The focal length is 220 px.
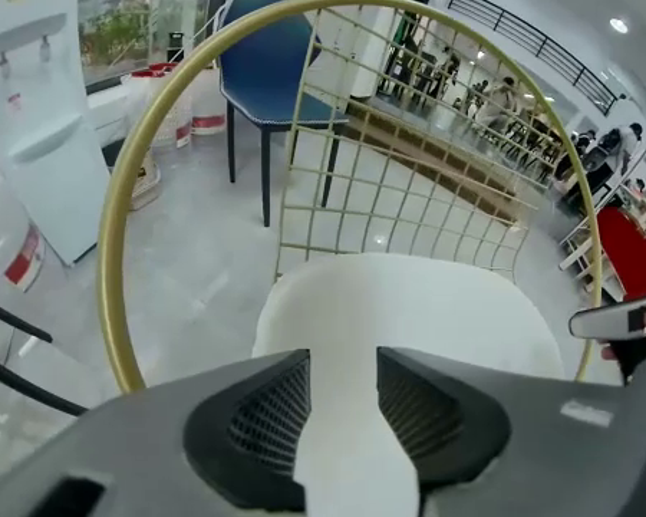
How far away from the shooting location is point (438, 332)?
0.718 feet

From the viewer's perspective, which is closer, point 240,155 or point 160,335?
point 160,335

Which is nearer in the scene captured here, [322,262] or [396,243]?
[322,262]

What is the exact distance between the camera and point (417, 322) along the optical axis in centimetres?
22.0

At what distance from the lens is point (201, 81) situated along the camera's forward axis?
74.0cm

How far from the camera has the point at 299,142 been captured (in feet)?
4.478

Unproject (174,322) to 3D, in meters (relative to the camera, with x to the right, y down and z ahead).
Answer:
(-0.432, 0.189, 0.562)

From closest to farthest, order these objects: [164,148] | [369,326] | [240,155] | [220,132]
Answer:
[369,326] < [164,148] < [220,132] < [240,155]

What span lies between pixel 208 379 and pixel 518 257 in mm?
1867

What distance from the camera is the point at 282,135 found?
137.6 centimetres

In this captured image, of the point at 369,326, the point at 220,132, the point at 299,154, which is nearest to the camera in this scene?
the point at 369,326

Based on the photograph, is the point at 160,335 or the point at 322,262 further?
the point at 160,335

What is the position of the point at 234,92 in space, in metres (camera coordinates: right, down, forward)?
(-0.338, -0.609, 0.655)

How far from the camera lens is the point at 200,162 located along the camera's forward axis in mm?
996

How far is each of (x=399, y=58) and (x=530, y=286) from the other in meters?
2.918

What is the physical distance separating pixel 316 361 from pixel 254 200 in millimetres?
890

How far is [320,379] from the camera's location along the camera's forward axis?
16.3cm

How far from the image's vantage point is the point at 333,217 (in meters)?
1.002

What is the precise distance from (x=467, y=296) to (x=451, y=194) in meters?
1.596

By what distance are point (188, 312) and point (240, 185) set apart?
2.065ft

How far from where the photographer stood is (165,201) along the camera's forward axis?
806 millimetres

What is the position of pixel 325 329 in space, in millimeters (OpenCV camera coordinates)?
(2, 63, 188)

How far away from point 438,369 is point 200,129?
1227 millimetres
